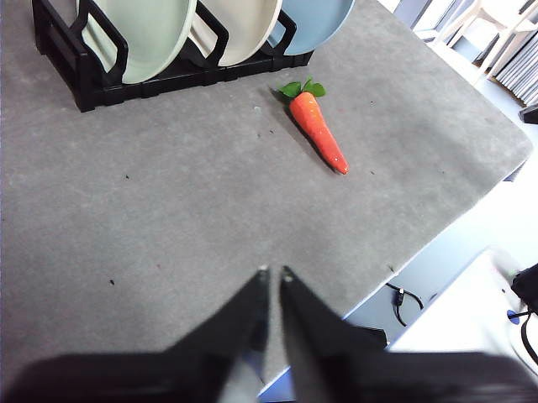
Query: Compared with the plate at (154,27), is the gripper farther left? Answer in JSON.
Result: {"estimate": false}
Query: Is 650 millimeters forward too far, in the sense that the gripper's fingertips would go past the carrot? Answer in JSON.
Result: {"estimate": true}
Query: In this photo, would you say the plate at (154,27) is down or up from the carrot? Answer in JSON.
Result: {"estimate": "up"}
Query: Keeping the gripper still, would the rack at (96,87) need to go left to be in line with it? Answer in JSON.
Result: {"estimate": false}
